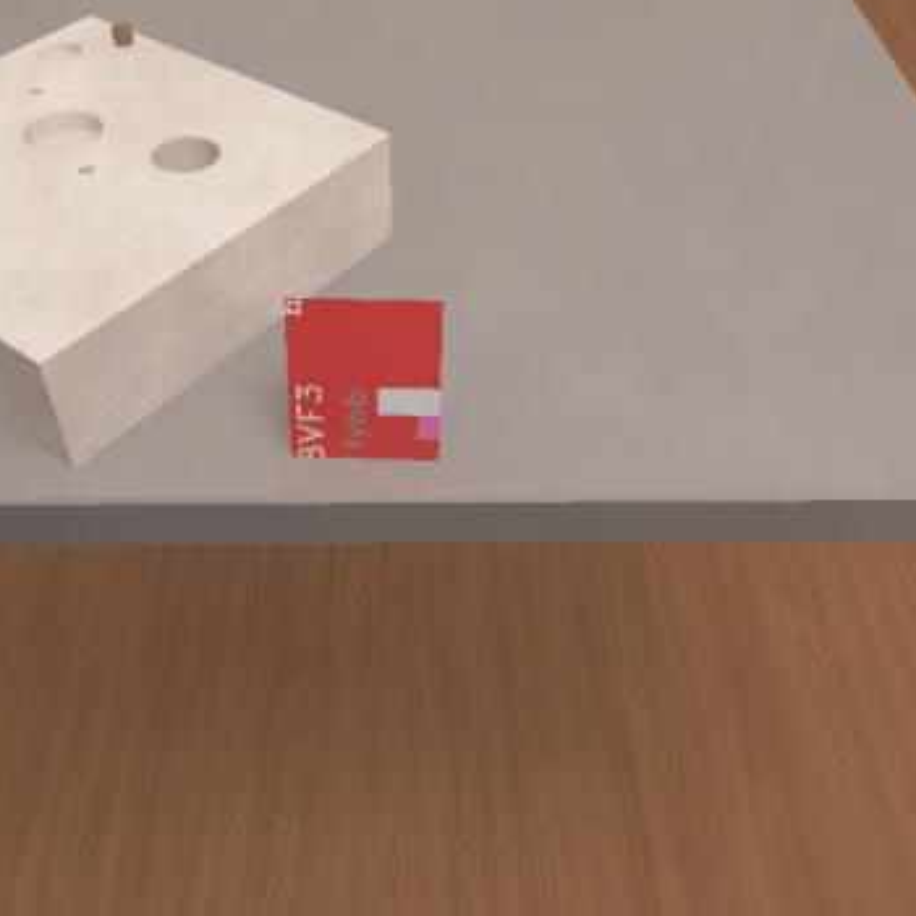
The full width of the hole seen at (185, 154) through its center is 1.3 inches.
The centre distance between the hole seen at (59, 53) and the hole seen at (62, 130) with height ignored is 3.3 inches.
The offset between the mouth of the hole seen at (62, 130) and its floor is 0.4 inches.
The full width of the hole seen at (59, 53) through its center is 0.9 inches.
